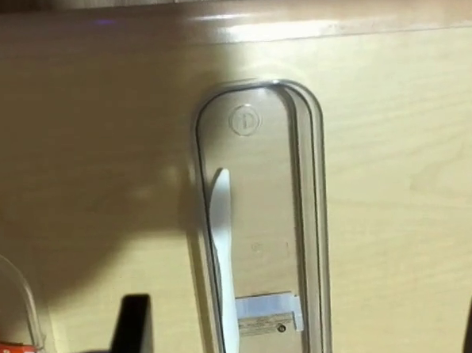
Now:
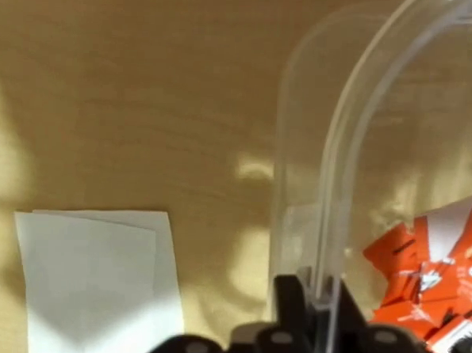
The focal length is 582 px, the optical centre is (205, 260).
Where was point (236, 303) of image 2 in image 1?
out of view
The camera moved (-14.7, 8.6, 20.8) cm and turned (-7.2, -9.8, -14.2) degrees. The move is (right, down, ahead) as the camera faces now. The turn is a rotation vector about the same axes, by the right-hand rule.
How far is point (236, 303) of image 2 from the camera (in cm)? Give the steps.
In image 1: out of view, so can't triangulate
Depth by eye ≈ 35.9 cm
